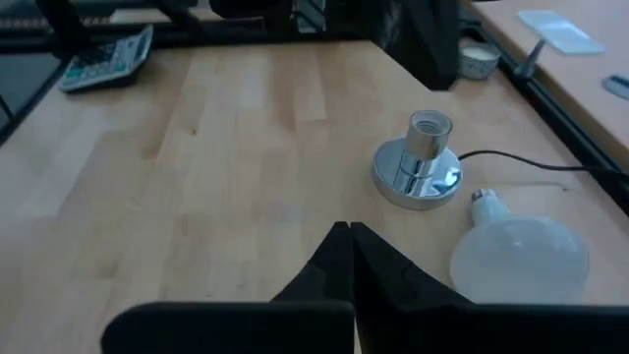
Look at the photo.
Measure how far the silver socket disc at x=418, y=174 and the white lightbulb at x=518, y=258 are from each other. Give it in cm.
12.0
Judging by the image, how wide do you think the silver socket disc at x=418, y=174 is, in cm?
9.6
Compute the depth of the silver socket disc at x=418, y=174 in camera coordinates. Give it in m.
0.337
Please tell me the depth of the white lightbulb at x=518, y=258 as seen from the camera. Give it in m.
0.296
